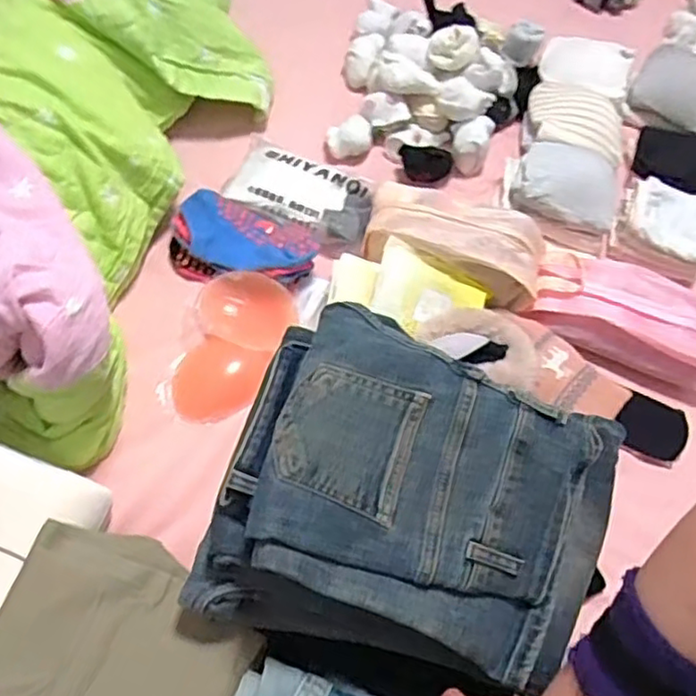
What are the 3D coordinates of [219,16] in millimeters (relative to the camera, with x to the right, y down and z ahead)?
(-175, -452, 916)

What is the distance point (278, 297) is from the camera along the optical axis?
32.13 inches

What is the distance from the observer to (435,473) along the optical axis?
546 mm

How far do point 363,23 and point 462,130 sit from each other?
11.41 inches

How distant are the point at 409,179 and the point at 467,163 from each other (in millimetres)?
87

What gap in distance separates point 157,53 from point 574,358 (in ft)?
2.123

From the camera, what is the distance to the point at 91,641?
578mm

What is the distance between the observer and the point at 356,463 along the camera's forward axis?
53.6 cm

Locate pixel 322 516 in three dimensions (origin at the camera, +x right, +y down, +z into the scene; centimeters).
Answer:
(-2.0, 12.9, 51.5)

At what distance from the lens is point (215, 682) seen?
0.586 m

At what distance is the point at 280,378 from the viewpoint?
0.584 metres

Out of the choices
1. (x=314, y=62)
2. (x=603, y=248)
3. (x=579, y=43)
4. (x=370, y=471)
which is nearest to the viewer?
(x=370, y=471)

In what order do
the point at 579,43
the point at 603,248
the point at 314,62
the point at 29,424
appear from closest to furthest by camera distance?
the point at 29,424 < the point at 603,248 < the point at 579,43 < the point at 314,62

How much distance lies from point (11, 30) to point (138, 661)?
26.75 inches

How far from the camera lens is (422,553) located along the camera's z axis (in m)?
0.533

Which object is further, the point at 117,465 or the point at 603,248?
the point at 603,248

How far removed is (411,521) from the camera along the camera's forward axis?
533 millimetres

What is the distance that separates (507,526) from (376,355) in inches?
6.96

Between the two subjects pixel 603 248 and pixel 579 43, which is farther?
pixel 579 43

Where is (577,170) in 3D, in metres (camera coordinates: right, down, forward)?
(0.305, -0.236, 0.887)

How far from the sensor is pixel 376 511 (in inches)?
20.83

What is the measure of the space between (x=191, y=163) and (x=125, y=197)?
12.94 inches

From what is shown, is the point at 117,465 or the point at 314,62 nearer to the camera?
the point at 117,465
